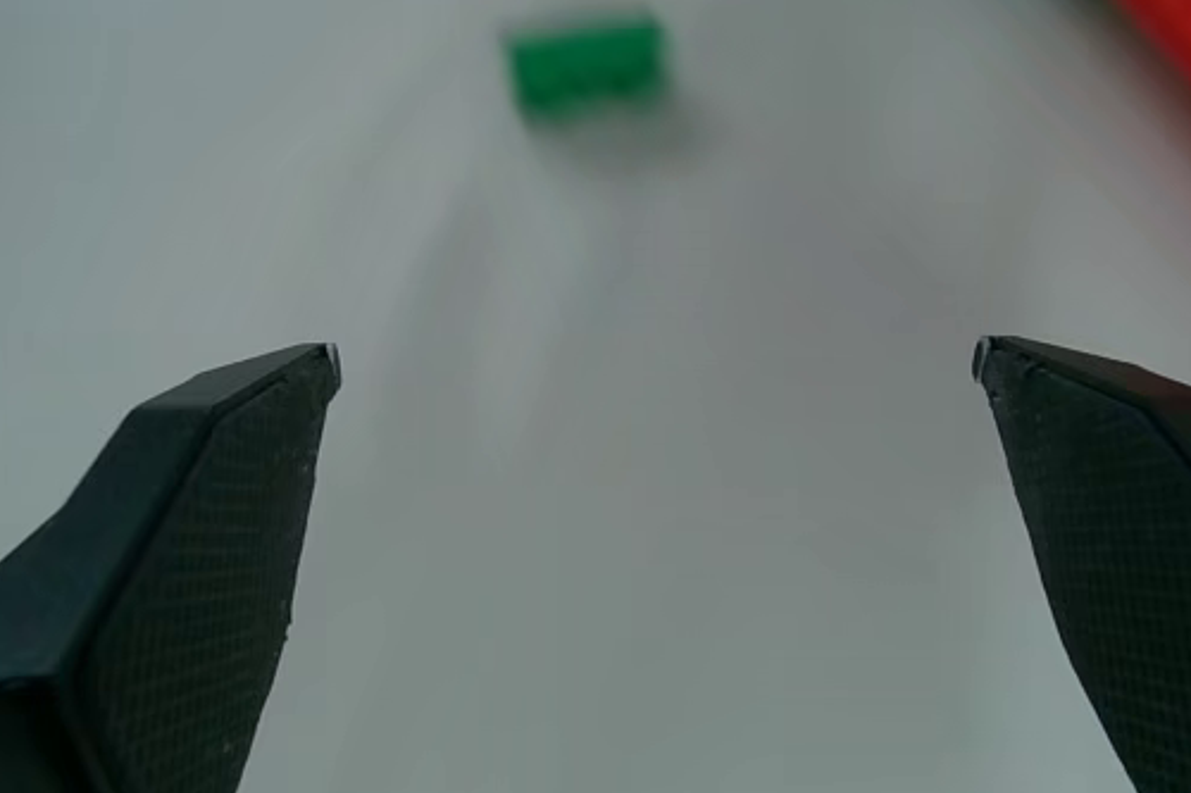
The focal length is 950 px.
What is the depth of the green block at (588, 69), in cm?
20.0
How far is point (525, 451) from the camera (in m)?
0.170
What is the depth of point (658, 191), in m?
0.196
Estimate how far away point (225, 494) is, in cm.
7.3
